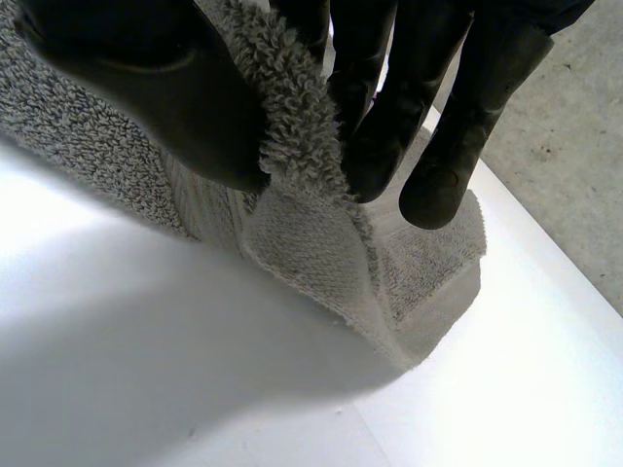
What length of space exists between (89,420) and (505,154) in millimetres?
643

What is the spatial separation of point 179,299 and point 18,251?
5.5cm

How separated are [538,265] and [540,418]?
24.9 centimetres

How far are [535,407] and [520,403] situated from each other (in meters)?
0.018

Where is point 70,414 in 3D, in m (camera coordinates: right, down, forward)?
(-0.068, 0.053, 0.109)

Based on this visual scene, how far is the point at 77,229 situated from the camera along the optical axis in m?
0.142

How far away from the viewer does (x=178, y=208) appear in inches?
6.06

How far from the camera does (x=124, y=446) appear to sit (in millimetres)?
111

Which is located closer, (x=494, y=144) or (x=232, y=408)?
(x=232, y=408)

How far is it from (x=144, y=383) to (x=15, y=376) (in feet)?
0.115

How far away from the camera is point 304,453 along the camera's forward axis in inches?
5.46

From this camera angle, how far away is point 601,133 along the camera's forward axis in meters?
0.522

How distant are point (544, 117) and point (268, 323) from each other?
1.899 ft

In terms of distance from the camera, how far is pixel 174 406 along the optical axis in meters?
0.125

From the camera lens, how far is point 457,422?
0.644ft

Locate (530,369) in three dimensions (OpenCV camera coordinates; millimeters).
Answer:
(160, 100, 274)

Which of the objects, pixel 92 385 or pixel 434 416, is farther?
pixel 434 416

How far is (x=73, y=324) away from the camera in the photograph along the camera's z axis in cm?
12.3

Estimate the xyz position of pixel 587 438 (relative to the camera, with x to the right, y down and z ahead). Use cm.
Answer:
(19.3, 14.4, 26.3)

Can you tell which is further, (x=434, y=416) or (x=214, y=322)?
(x=434, y=416)

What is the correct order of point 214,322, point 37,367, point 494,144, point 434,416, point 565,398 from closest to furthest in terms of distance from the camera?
point 37,367, point 214,322, point 434,416, point 565,398, point 494,144

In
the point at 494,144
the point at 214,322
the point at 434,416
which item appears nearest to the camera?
the point at 214,322

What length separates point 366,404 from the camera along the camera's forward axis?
16.9 cm
